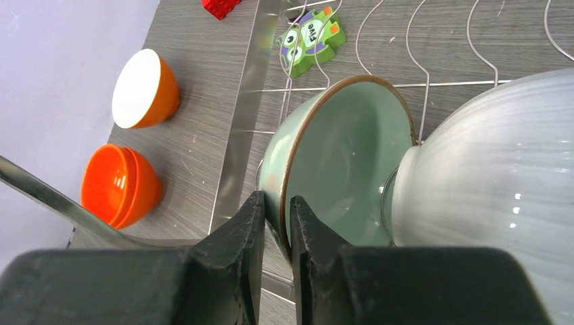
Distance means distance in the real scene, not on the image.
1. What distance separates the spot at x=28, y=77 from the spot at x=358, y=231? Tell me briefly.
approx 23.5 inches
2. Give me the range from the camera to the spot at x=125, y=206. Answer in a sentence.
The spot at x=125, y=206 sits about 14.0 inches away.
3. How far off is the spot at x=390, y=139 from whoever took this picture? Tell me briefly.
Roughly 7.1 inches from the viewpoint.
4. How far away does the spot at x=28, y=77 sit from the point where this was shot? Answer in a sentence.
It's roughly 19.3 inches from the lens.
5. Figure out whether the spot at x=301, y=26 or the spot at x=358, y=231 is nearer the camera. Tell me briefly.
the spot at x=358, y=231
